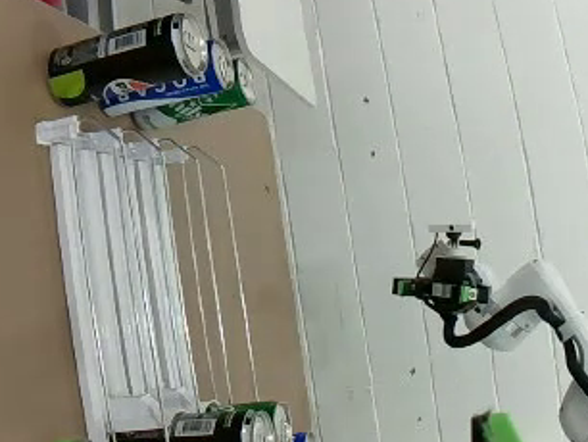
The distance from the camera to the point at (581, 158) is 1989 millimeters.
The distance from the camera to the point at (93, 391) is 565 millimeters.
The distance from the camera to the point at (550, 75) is 2024 millimeters.
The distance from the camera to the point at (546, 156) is 2016 millimeters.
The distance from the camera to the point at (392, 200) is 2132 millimeters.
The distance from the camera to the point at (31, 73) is 559 millimeters.
